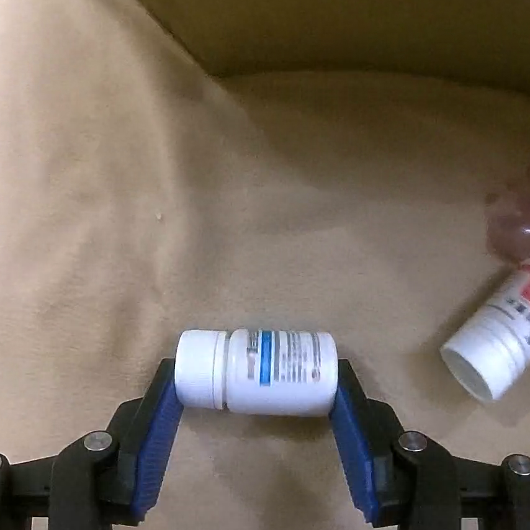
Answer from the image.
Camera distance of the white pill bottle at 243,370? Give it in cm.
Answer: That's 10.2 centimeters.
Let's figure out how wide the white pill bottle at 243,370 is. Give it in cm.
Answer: It's about 2.4 centimeters across.
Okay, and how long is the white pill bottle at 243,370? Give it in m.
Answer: About 0.046 meters, I think.
